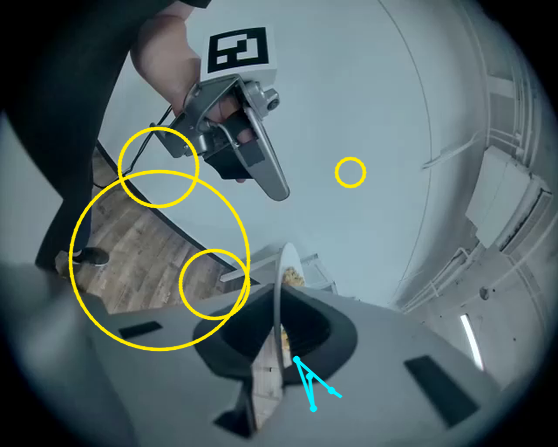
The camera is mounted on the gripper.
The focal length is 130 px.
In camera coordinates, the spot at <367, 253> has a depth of 1224 mm.
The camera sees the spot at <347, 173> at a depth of 735 mm.
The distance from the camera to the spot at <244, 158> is 141 mm.
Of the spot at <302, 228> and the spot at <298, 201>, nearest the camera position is the spot at <298, 201>.
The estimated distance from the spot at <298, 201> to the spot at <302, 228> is 230 mm.
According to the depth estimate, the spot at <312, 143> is 641 mm from the camera.
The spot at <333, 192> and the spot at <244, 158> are 784 mm apart.
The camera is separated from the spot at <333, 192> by 810 mm.
